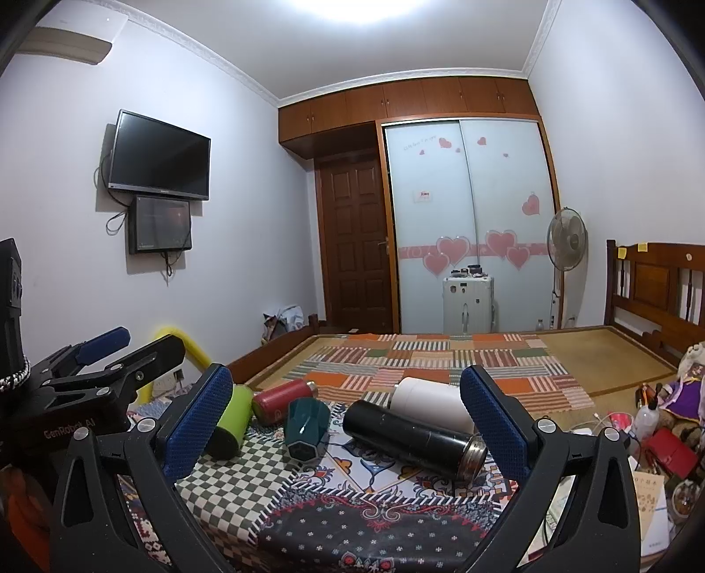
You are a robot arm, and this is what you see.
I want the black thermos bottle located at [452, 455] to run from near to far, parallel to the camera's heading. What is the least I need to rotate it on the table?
47 deg.
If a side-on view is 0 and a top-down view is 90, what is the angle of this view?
5 deg.
